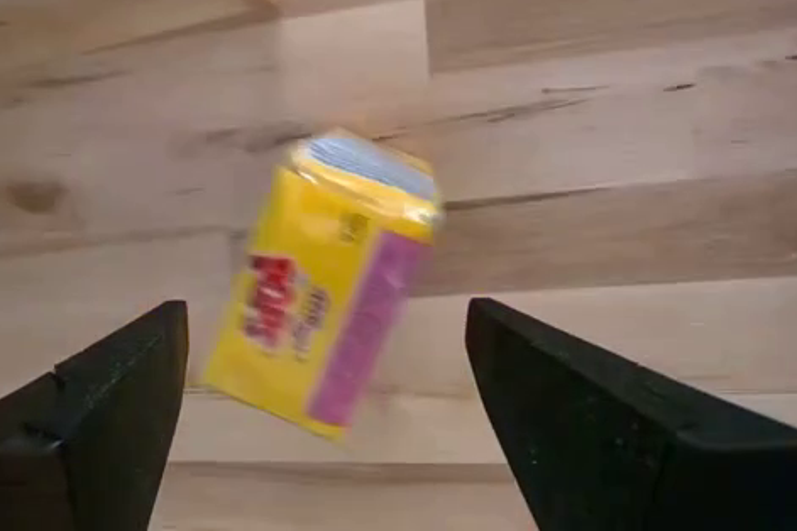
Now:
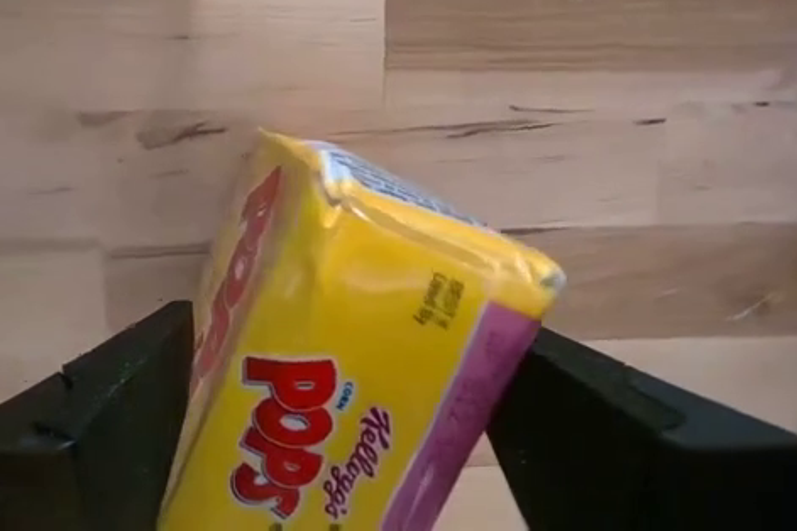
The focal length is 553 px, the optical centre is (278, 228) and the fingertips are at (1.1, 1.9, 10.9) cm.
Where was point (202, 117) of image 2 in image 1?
[290, 126]
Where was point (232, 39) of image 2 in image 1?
[308, 65]
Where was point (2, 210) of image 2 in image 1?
[156, 208]
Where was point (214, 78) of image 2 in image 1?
[295, 96]
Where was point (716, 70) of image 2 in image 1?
[741, 33]
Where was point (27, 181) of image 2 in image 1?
[171, 186]
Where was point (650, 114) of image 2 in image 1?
[678, 80]
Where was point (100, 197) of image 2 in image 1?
[221, 193]
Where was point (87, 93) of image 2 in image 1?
[204, 118]
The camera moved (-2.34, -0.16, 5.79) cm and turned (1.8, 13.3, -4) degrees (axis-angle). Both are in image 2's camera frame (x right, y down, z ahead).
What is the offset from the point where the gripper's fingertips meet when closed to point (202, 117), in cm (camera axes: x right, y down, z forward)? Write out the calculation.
In image 1: (290, 126)
Lens distortion: small
With the camera's turn undone = (290, 126) rotated by (-1.8, -13.3, 4) degrees = (167, 139)
Shift in x = 167 − 202 = -35 px
Pixels from centre = 167 − 278 = -111 px
Depth = (focal length × move right − pixels from centre × move ahead) ÷ shift = (553 × (-2.34) − (-111) × 5.79) ÷ (-35) = (-1294.02 − (-642.69)) ÷ (-35) = -651.33 ÷ (-35) = 18.6 cm
Right of the camera = (x − centre x) × depth ÷ focal length = (202 − 278) × 18.6 ÷ 553 = -2.6 cm
Down from the camera = (y − centre y) × depth ÷ focal length = (117 − 228) × 18.6 ÷ 553 = -3.7 cm
From the fingertips = (right, down, depth) − fingertips = (-2.6, -3.7, 18.6) − (1.1, 1.9, 10.9) = (-3.7, -5.6, 7.7) cm
Between the fingers? no
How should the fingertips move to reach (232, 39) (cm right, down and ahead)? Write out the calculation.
In image 1: (308, 65)
Lens distortion: small
With the camera's turn undone = (308, 65) rotated by (-1.8, -13.3, 4) degrees = (190, 80)
Shift in x = 190 − 232 = -42 px
Pixels from centre = 190 − 278 = -88 px
Depth = (focal length × move right − pixels from centre × move ahead) ÷ shift = (553 × (-2.34) − (-88) × 5.79) ÷ (-42) = (-1294.02 − (-509.52)) ÷ (-42) = -784.5 ÷ (-42) = 18.7 cm
Right of the camera = (x − centre x) × depth ÷ focal length = (232 − 278) × 18.7 ÷ 553 = -1.6 cm
Down from the camera = (y − centre y) × depth ÷ focal length = (39 − 228) × 18.7 ÷ 553 = -6.4 cm
From the fingertips = (right, down, depth) − fingertips = (-1.6, -6.4, 18.7) − (1.1, 1.9, 10.9) = (-2.7, -8.3, 7.8) cm
Between the fingers? no
